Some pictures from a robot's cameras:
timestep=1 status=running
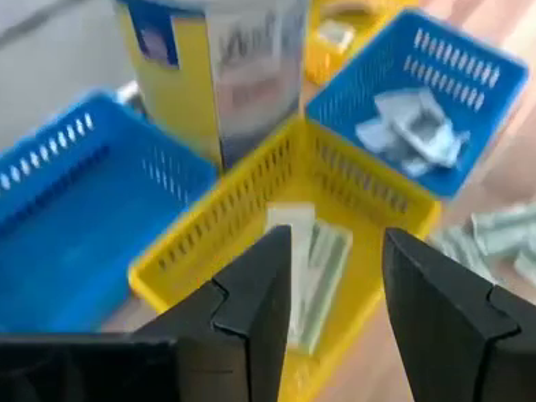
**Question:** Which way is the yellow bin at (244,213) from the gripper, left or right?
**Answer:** left

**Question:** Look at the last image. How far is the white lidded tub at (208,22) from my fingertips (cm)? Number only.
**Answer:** 13.5

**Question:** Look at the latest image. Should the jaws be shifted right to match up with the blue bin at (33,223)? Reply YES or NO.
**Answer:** NO

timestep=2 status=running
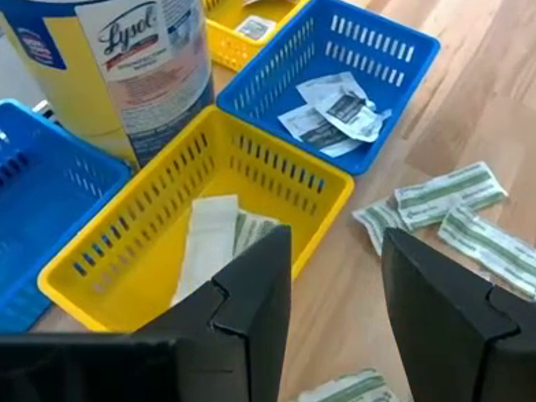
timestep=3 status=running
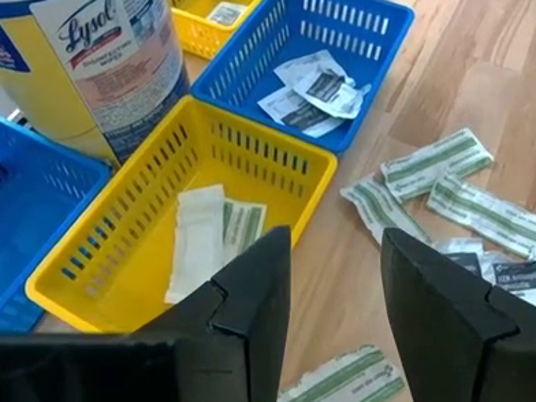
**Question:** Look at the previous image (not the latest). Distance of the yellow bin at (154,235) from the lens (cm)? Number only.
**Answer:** 29.9

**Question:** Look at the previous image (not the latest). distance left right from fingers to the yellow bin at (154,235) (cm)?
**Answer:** 10.9 to the left

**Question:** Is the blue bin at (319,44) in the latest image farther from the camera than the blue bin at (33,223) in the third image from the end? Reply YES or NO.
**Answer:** YES

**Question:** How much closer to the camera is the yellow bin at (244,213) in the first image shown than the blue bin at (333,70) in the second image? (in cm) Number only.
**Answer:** 9.8

